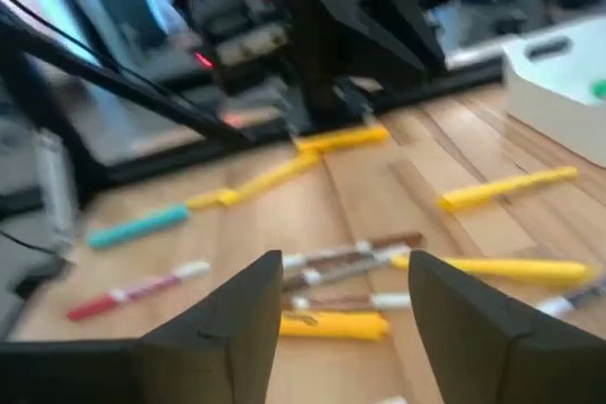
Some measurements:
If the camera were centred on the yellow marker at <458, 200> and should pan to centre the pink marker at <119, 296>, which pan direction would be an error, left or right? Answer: right
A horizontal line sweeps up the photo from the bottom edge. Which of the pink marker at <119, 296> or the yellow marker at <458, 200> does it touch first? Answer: the pink marker
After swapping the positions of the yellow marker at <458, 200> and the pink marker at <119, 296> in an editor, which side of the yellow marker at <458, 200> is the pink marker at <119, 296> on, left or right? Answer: right
